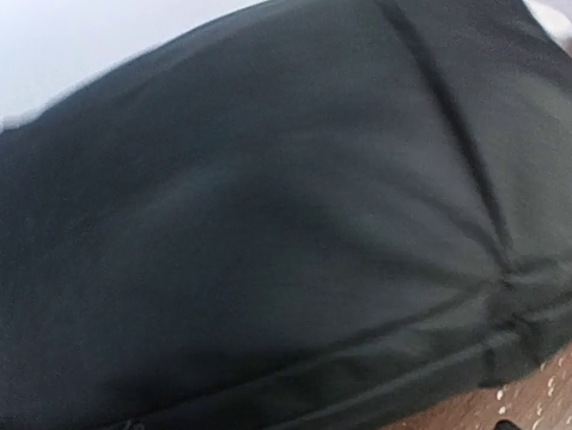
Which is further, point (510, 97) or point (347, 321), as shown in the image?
point (510, 97)

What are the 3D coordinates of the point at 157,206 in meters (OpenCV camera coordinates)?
(-0.050, -0.004, 0.151)

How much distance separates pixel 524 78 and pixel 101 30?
505 millimetres

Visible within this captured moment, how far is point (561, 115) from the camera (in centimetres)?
14.4

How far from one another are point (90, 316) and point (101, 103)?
112 millimetres

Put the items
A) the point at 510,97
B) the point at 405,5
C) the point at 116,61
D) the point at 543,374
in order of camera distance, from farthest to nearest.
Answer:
1. the point at 116,61
2. the point at 543,374
3. the point at 405,5
4. the point at 510,97

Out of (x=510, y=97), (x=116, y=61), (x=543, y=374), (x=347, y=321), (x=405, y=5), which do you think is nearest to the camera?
(x=347, y=321)

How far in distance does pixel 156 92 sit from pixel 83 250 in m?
0.08

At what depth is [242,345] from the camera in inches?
4.85

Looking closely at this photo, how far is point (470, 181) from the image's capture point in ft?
0.44

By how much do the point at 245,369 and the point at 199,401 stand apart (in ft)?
0.07

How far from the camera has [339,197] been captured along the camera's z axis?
0.14 m

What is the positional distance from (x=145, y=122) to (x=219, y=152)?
0.05 metres

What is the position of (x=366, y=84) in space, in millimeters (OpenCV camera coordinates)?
(31, -52, 152)

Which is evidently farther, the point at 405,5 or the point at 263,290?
the point at 405,5

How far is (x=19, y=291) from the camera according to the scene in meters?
0.15

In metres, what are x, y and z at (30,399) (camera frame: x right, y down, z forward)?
(-0.103, 0.070, 0.126)

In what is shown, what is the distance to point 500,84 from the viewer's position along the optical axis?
14.9 cm

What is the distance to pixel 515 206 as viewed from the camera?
13.1 centimetres

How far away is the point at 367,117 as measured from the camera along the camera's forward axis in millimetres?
146

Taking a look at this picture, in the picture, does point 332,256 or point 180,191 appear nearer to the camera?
point 332,256

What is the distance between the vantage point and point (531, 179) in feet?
0.44

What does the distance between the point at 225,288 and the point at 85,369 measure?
2.47 inches
